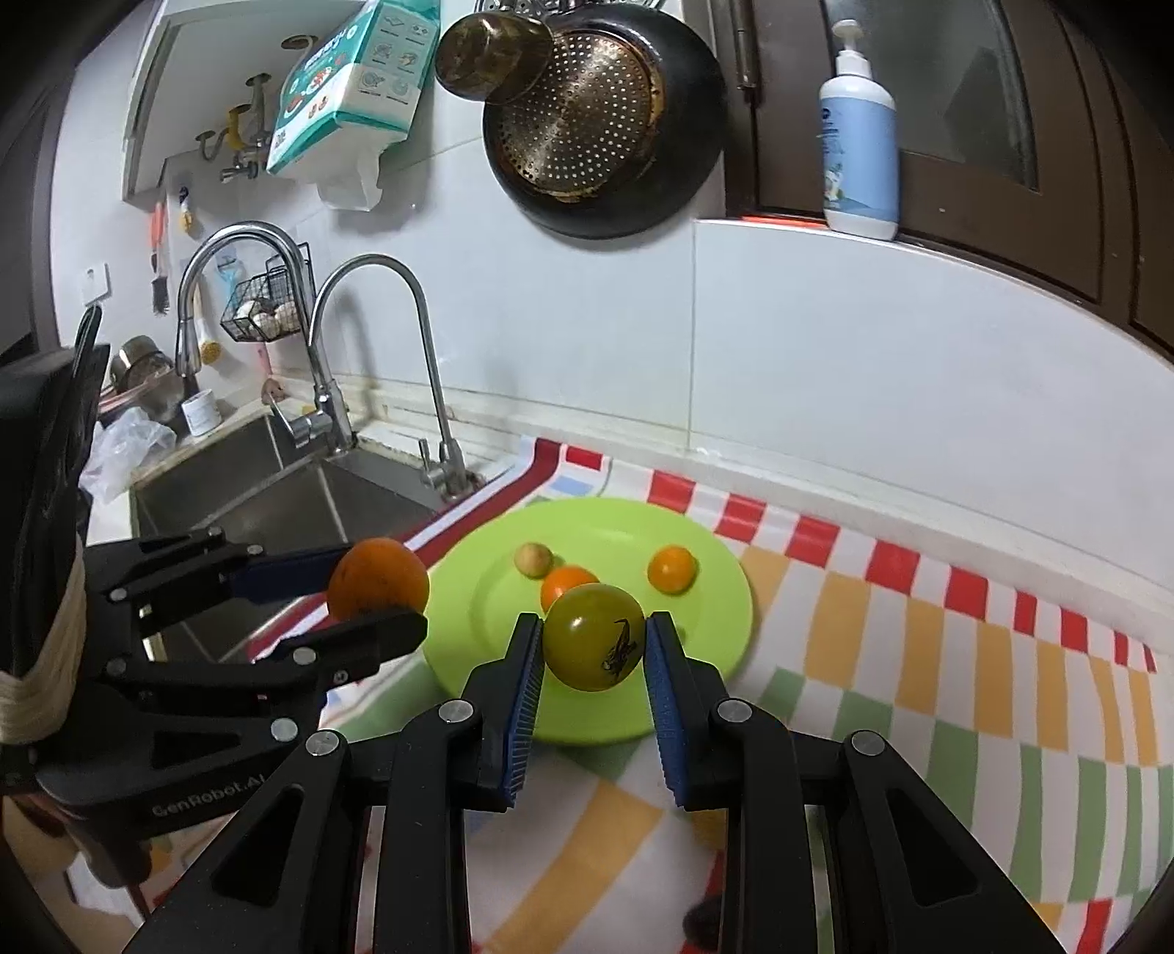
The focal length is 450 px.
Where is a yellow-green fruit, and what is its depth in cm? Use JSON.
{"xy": [595, 637], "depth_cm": 10.6}
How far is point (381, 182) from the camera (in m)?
0.42
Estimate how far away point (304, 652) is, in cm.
10.1
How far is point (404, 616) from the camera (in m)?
0.14
